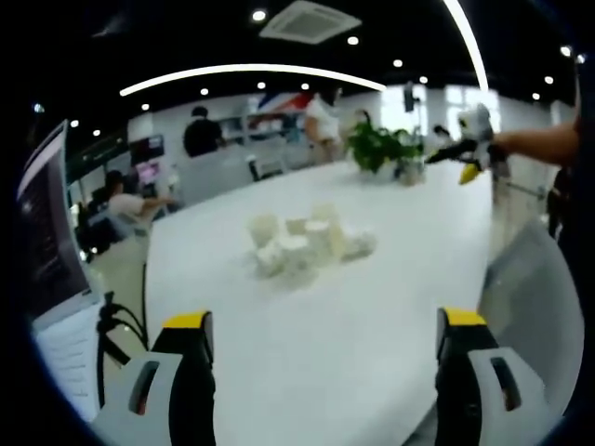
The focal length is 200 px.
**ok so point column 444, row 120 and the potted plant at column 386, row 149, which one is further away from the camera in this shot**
Point column 444, row 120.

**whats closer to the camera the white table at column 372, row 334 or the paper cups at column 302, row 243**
The white table.

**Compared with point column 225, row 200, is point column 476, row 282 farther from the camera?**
Nope.

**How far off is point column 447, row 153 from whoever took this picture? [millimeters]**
350 millimeters.

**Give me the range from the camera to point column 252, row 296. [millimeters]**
348 millimeters.

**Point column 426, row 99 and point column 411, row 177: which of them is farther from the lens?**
Point column 426, row 99.

